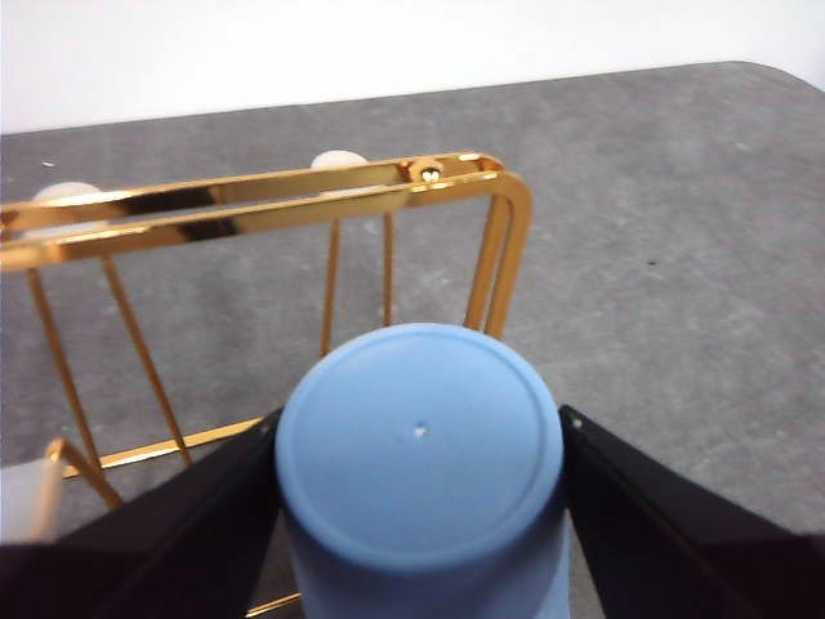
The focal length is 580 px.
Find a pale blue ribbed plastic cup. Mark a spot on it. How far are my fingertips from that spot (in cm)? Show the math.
Where the fingertips would meet: at (421, 428), depth ≈ 13.3 cm
Pale blue ribbed plastic cup: at (419, 437), depth ≈ 10.7 cm
Ahead = object depth - fingertip depth = 10.7 - 13.3 = -2.6 cm
Right of the fingertips ≈ 0.0 cm
Down from the fingertips ≈ -0.4 cm
Distance = √(ahead² + right² + down²) = √((-2.6)² + 0.0² + (-0.4)²) = 2.6 cm
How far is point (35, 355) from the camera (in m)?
0.31
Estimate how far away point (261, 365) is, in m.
0.32
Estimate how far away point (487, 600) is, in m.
0.10
